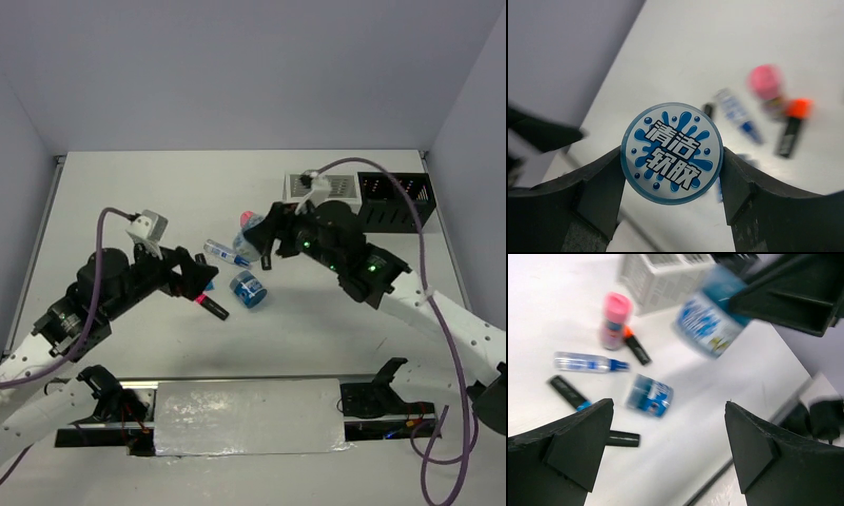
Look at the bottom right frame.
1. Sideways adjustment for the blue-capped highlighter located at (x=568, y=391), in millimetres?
182 millimetres left
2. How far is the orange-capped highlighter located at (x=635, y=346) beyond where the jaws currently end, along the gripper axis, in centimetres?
25.9 centimetres
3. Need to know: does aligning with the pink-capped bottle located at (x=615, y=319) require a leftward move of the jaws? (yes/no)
yes
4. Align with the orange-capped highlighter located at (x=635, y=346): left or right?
left
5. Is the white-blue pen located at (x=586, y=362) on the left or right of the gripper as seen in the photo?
left
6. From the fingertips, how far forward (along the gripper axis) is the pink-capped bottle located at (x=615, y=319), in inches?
8.7 inches
